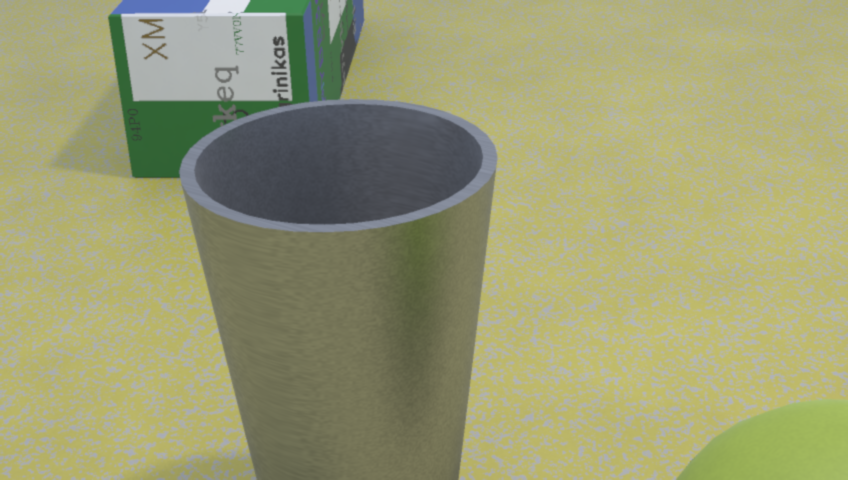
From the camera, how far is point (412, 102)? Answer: Roughly 530 millimeters.
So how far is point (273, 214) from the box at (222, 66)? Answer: Roughly 174 millimeters.
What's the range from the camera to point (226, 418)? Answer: Roughly 332 millimeters.
